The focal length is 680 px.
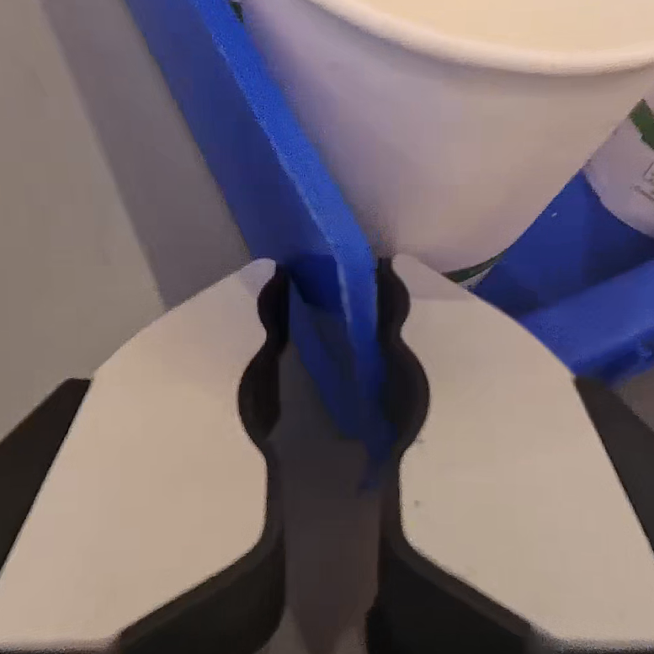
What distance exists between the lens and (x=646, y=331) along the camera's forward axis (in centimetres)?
14.0

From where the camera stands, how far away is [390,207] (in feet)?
0.403

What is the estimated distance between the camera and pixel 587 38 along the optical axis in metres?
0.129

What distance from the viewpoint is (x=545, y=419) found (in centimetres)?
8.7
